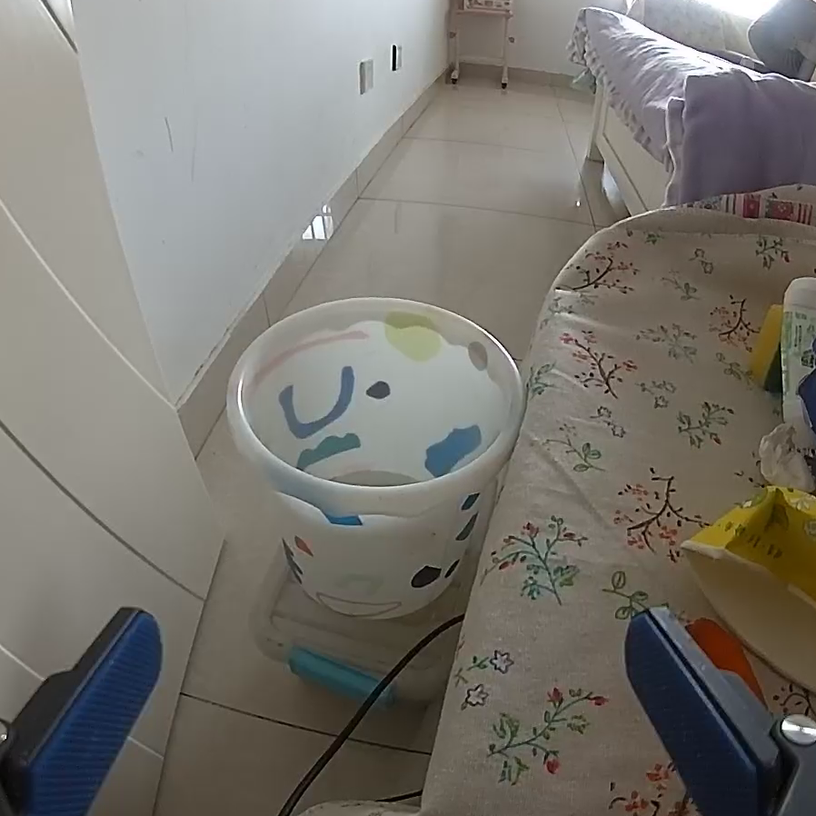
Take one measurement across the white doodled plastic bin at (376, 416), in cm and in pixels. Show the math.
Actual span ≈ 23.2 cm
Edges: (302, 586), (416, 302)
Span in pixels = √((416 − 302)² + (586 − 302)²) = 306 px
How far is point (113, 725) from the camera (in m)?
0.08
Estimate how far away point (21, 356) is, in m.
0.26
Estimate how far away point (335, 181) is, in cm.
112.3
